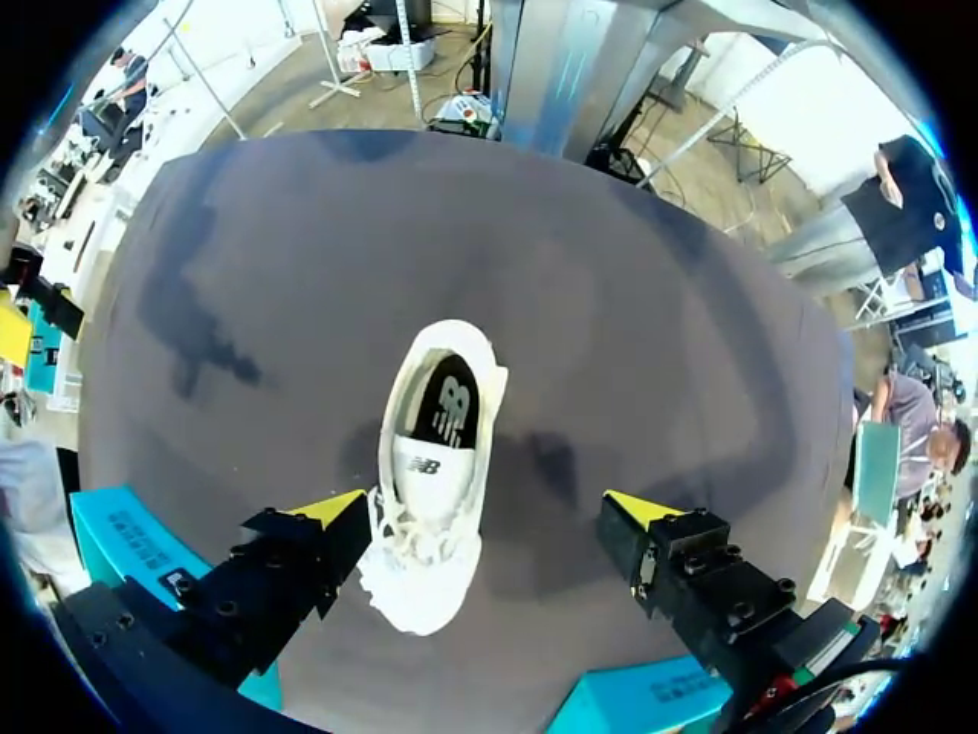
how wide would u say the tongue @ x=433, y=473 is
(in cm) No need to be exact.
5 centimetres
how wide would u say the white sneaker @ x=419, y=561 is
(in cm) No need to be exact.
7 centimetres
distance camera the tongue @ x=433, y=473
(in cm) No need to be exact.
21 centimetres
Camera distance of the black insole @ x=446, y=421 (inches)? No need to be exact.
11 inches
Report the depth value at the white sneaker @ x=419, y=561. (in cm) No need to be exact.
21 centimetres
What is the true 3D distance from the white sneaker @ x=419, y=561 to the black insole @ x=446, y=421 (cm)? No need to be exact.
12 centimetres
